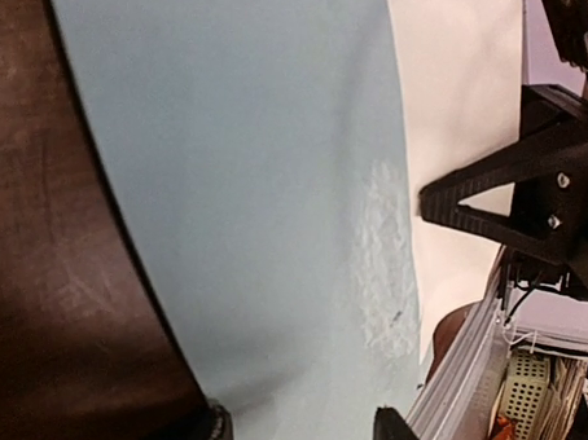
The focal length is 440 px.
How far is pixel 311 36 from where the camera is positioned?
105 mm

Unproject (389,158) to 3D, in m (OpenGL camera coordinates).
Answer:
(0.034, 0.022, -0.152)

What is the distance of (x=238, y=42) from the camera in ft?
0.279

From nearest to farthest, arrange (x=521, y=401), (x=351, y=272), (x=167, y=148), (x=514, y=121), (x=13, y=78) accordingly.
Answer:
(x=13, y=78) → (x=167, y=148) → (x=351, y=272) → (x=514, y=121) → (x=521, y=401)

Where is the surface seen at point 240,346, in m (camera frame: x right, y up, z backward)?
(-0.013, -0.029, -0.098)

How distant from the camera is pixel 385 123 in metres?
0.146

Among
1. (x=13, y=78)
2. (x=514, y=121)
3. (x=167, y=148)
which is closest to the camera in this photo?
(x=13, y=78)

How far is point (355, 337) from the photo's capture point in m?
0.149

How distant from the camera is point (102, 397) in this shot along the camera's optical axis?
0.070 meters

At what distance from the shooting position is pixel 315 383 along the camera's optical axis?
0.424ft

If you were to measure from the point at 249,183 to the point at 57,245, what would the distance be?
44 mm

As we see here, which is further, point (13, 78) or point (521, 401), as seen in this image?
point (521, 401)

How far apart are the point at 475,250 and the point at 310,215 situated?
119 millimetres

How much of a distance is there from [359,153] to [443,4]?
6.5 centimetres

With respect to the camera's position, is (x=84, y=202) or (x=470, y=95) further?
(x=470, y=95)

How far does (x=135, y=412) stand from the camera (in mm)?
76

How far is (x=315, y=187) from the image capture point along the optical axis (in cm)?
11.6

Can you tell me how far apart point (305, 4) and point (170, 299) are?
0.254 feet

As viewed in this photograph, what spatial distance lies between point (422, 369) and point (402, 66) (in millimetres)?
167

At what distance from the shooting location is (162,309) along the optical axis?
7.9 centimetres

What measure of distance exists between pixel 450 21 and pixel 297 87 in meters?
0.078

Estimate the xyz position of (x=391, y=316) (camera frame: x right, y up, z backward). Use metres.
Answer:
(0.040, -0.040, -0.175)

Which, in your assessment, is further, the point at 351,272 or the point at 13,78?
the point at 351,272
